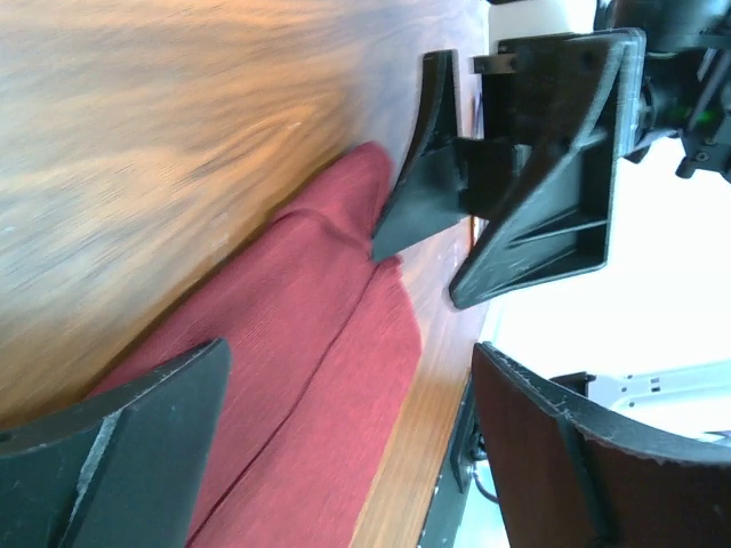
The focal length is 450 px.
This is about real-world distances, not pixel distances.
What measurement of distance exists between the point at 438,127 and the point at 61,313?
203 mm

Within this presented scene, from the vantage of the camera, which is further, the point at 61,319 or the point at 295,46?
the point at 295,46

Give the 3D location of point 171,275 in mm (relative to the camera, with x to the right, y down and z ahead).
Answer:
(-62, -1, 137)

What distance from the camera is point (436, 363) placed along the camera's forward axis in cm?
41.8

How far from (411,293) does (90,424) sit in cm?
27.7

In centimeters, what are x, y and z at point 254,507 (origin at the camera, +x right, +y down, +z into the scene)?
(-4.7, 9.0, 17.3)

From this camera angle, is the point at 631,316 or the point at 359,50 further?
the point at 631,316

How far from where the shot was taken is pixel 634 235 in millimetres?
662

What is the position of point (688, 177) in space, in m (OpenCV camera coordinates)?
(0.183, -0.058, 0.256)

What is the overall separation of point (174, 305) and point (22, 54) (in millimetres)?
73

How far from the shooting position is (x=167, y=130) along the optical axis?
0.133 metres

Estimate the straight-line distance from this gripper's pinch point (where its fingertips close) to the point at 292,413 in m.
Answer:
0.065

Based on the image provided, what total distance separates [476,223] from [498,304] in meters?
0.239

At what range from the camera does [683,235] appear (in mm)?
634

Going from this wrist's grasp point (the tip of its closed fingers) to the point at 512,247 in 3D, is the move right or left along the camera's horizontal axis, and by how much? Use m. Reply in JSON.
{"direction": "right", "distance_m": 0.070}

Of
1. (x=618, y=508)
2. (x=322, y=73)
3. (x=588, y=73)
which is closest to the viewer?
(x=618, y=508)

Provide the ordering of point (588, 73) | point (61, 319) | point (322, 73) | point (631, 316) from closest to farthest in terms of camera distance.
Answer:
point (61, 319), point (588, 73), point (322, 73), point (631, 316)

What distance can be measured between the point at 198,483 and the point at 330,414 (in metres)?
0.107

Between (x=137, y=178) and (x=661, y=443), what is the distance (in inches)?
5.37

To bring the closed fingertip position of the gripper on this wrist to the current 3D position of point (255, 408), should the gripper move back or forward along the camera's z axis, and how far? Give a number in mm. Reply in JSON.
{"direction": "forward", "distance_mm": 23}

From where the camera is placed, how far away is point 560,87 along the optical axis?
18.3cm

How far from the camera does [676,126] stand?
0.256 meters

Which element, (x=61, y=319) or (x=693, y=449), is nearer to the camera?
(x=693, y=449)

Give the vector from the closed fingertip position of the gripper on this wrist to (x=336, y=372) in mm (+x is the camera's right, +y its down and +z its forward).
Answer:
(-11, 24, 80)

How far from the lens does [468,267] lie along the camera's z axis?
193 mm

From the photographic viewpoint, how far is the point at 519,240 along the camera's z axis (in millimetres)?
197

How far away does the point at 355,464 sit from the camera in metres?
0.245
